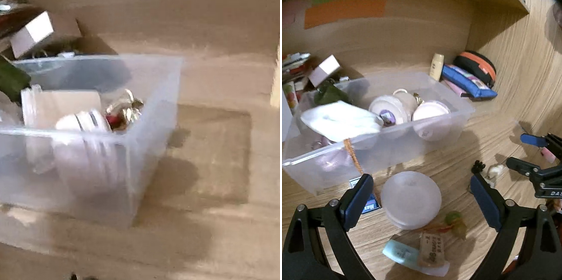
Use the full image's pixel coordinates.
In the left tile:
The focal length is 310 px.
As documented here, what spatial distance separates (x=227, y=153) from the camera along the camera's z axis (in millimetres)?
281

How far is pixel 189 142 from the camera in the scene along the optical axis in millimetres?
300

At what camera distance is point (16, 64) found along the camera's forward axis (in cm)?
34.7

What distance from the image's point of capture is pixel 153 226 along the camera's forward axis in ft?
0.68

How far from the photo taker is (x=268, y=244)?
0.18 meters

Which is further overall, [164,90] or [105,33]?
[105,33]

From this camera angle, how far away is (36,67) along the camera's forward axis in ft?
1.12

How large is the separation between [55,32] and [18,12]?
0.08 meters

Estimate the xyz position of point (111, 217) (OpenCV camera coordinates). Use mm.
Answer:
(-20, 52, 208)

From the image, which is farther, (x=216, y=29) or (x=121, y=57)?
(x=216, y=29)

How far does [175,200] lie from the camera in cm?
22.9

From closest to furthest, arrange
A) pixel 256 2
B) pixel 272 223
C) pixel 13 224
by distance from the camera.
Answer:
pixel 272 223 < pixel 13 224 < pixel 256 2

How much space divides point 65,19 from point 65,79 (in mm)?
124

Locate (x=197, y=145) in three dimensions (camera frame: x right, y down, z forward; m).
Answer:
(0.054, 0.005, 0.295)

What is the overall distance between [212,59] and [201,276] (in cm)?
31.2

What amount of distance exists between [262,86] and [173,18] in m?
0.15

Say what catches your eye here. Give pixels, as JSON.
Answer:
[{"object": "clear plastic bin", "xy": [149, 162]}]

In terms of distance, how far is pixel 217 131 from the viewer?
31.9 cm
